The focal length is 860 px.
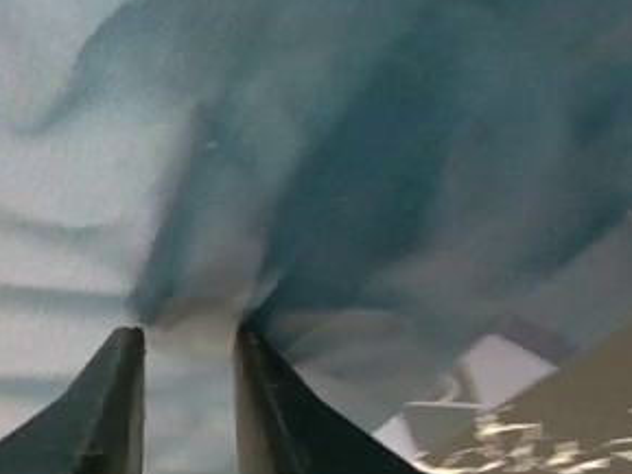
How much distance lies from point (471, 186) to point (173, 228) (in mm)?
45

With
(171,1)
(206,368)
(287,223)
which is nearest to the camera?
(171,1)

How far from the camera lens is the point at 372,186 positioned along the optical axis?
122 mm

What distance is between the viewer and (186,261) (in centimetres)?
13.8

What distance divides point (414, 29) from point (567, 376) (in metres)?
0.069

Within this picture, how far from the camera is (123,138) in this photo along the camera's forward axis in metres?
0.121

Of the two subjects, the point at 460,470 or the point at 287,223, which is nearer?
the point at 287,223

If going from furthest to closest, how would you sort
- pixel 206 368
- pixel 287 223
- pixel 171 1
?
pixel 206 368 > pixel 287 223 > pixel 171 1

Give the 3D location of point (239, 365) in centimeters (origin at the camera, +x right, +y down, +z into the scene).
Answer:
(-1.3, 2.2, 14.5)

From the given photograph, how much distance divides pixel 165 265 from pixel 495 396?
0.200 ft

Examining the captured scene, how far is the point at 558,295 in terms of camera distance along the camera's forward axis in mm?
132

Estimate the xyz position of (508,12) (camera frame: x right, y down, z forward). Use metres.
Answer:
(0.022, -0.026, 0.101)

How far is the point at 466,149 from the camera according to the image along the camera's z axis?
115 millimetres

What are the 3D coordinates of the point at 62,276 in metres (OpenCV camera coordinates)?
(-0.045, 0.007, 0.146)

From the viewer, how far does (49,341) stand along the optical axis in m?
0.161

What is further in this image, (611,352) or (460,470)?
(460,470)

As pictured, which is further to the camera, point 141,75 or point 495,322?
point 495,322

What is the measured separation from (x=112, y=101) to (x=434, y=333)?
6.3 cm

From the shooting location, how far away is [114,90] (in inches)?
4.51

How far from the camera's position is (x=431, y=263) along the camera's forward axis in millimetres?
130

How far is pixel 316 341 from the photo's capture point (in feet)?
0.484
